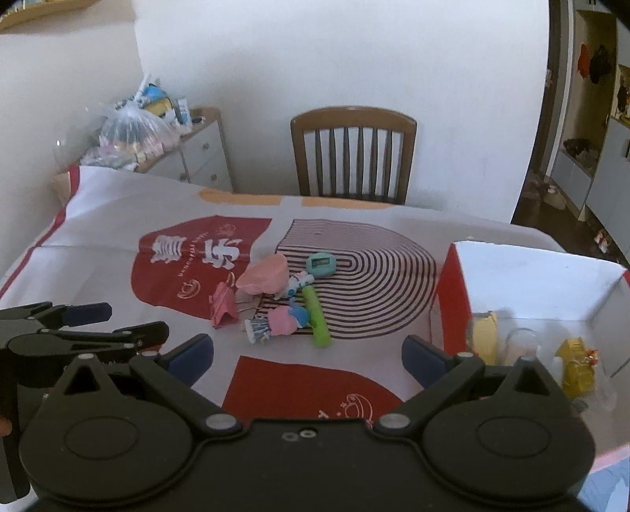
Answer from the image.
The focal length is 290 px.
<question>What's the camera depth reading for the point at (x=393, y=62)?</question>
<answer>about 79.0 centimeters</answer>
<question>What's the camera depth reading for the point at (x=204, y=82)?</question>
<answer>about 94.5 centimeters</answer>
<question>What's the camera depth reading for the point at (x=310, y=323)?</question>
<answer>about 31.4 centimeters</answer>
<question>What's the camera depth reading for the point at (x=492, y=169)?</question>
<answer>about 97.0 centimeters</answer>
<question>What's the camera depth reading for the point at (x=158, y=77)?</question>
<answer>about 93.4 centimeters</answer>
